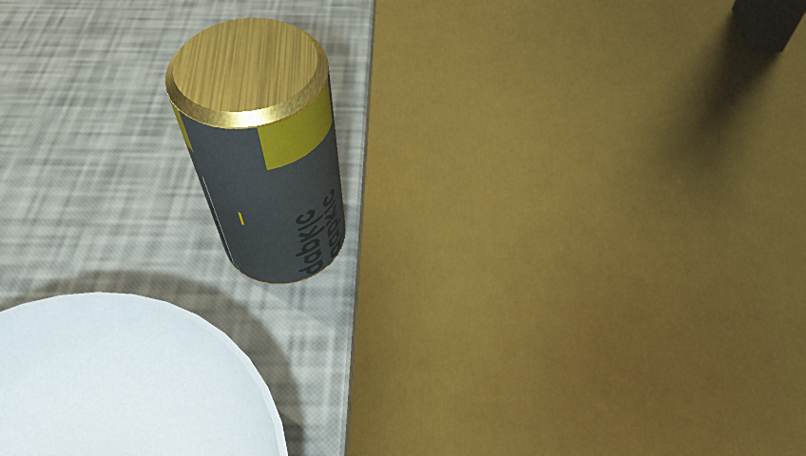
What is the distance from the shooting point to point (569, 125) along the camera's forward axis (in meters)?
1.545

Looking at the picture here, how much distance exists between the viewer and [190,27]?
47.7 centimetres

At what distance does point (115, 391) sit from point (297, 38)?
178 millimetres

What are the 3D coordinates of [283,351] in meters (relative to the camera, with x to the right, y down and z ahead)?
(-0.058, 0.061, 0.327)

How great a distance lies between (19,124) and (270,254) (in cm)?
21.5

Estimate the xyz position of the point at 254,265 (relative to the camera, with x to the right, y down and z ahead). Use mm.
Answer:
(-74, 19, 333)

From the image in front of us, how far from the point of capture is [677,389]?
3.819 feet

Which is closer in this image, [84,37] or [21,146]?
[21,146]

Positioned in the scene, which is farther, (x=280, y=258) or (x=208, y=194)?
(x=280, y=258)

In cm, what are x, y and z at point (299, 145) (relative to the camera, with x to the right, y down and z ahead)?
(-4.2, -3.4, 27.3)

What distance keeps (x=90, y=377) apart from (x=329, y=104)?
0.538ft

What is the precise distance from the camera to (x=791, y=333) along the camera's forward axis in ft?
4.033

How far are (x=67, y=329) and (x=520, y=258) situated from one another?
109.7 centimetres

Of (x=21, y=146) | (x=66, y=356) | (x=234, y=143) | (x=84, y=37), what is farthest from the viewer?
(x=84, y=37)

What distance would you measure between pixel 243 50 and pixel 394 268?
104.7 centimetres

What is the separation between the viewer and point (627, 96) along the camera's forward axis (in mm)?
1606

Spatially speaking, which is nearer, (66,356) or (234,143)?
(234,143)

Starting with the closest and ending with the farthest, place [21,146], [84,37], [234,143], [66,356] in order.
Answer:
[234,143] < [66,356] < [21,146] < [84,37]

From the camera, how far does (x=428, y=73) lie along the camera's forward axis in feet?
5.411

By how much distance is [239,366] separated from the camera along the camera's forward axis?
275 millimetres

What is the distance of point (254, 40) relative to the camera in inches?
10.93

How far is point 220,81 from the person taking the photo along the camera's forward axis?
26.3 centimetres

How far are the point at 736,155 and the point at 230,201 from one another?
146.3 cm
